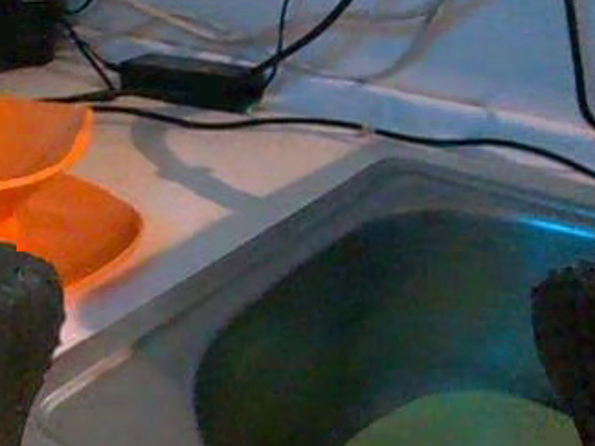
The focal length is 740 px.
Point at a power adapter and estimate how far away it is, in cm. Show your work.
Location: (160, 76)
Opposite edges: (117, 70), (262, 93)
Size in the image = √((262 − 117)² + (93 − 70)²) = 147 px
Actual size ≈ 14.0 cm
Depth = focal length × actual size / size in the image = 740 × 14.0 / 147 = 70.5 cm
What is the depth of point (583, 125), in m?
0.54
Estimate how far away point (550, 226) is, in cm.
48.5
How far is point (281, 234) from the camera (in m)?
0.44
